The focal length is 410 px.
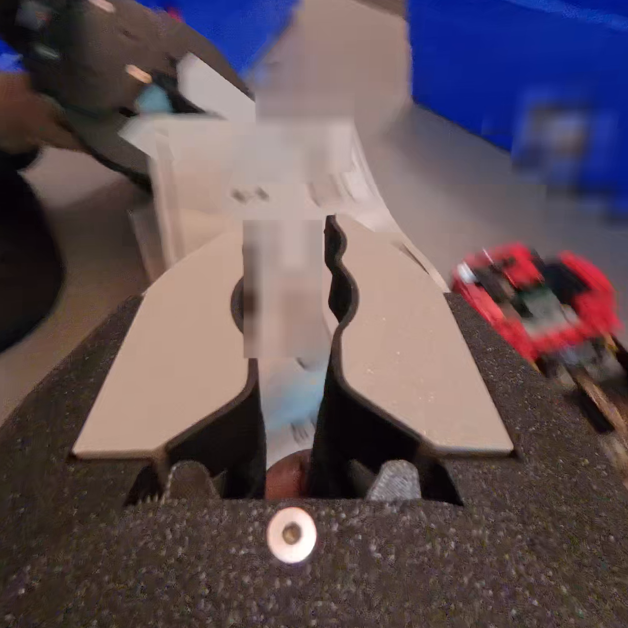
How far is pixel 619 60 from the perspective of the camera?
0.639ft

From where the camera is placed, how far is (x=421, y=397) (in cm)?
7.5

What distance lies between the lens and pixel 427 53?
0.289m

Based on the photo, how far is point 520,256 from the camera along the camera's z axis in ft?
0.691

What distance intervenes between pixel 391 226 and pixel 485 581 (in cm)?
22.9

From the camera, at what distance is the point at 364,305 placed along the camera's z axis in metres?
0.092

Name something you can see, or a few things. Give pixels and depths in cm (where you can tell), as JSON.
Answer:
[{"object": "partly built lego model", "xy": [543, 304], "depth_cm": 20.1}, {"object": "worktop", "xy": [365, 63]}, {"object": "instruction booklet", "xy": [344, 184]}]

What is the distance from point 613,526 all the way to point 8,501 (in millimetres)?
82

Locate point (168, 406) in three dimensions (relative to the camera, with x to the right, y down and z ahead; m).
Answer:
(-0.025, 0.015, 0.072)

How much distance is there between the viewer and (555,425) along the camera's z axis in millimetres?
71

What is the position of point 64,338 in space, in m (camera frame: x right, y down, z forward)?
(-0.141, 0.012, 0.229)

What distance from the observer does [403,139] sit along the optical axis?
0.310 metres

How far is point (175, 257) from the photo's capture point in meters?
0.203

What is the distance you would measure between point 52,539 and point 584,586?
6.6 centimetres
